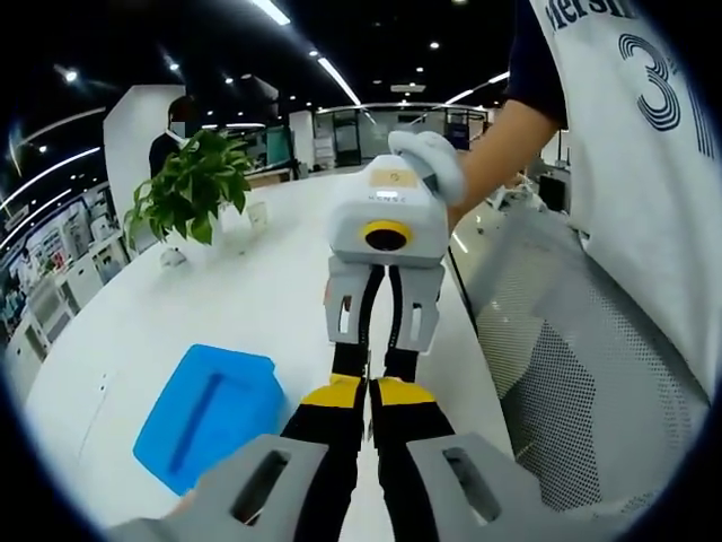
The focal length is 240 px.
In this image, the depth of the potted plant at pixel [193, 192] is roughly 15.2 in.
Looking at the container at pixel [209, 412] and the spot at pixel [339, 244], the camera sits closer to the spot at pixel [339, 244].
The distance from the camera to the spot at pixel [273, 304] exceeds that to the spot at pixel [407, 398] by 11.2 in.
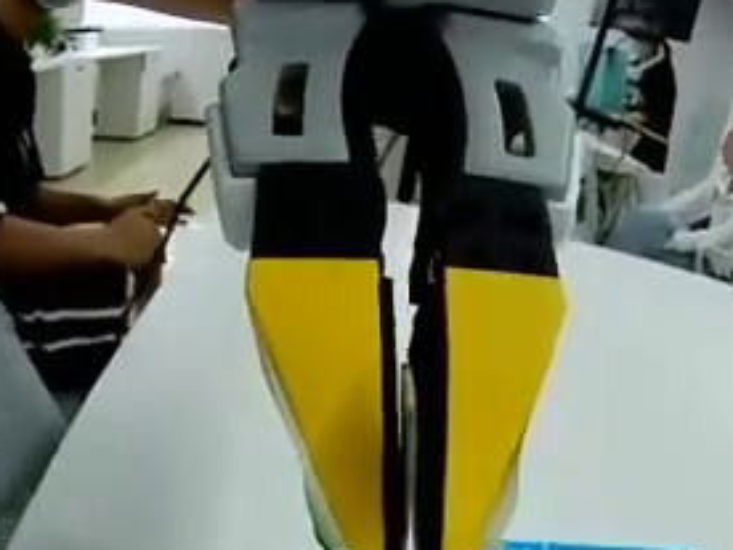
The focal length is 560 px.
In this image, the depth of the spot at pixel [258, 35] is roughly 5.0 in.
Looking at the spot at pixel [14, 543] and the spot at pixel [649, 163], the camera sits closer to the spot at pixel [14, 543].
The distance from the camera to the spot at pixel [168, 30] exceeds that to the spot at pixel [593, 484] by 149.7 in.
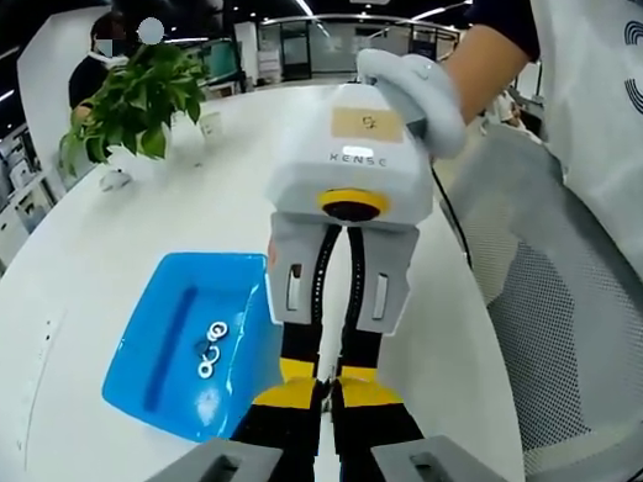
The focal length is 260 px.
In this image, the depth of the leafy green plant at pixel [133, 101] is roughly 13.5 in.
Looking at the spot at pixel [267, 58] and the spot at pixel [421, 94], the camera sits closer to the spot at pixel [421, 94].
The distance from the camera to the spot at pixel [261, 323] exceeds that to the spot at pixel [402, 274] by 3.1 in.
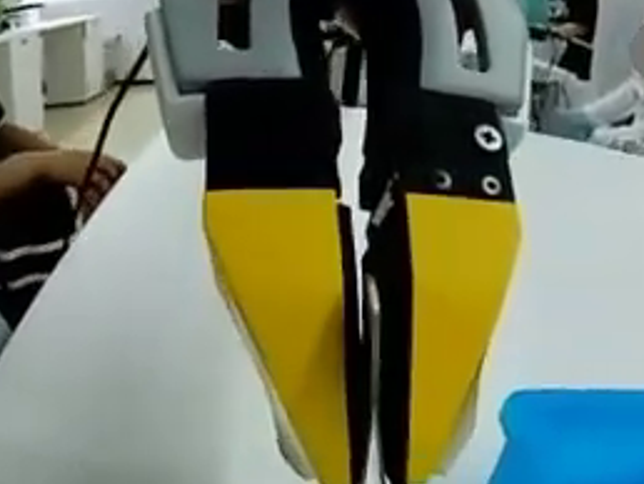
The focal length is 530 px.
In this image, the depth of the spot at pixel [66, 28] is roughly 138.7 in.
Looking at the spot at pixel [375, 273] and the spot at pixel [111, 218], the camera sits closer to the spot at pixel [375, 273].
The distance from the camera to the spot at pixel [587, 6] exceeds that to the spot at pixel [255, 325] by 76.6 in.
